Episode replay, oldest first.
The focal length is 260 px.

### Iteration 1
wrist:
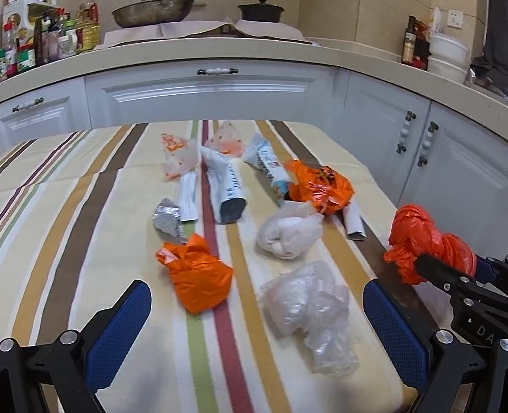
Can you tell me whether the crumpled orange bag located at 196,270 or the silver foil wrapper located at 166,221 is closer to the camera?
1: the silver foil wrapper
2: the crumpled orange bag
2


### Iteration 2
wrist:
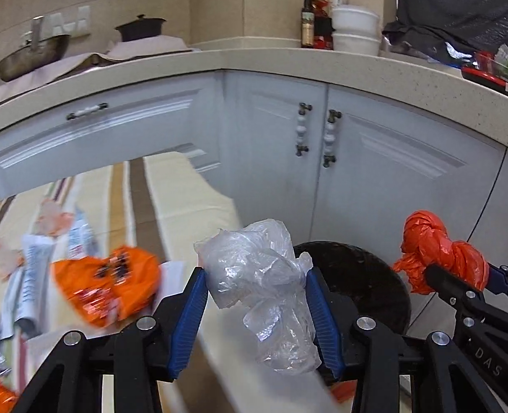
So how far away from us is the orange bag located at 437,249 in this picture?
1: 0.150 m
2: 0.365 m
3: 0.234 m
1

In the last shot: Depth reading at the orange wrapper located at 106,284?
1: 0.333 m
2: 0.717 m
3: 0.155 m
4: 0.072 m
3

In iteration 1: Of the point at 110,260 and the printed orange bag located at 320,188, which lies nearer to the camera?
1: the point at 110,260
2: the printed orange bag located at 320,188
1

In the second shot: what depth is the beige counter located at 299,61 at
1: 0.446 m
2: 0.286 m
1

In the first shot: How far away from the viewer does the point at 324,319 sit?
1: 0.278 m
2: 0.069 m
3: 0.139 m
3

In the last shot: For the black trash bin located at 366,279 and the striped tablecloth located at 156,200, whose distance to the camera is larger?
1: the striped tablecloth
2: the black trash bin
2

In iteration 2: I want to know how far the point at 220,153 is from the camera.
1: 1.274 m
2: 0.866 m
2

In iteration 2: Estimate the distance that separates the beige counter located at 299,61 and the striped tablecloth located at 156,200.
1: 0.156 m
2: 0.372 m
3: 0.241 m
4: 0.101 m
2

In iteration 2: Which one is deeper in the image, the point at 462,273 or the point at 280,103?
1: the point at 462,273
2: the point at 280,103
2

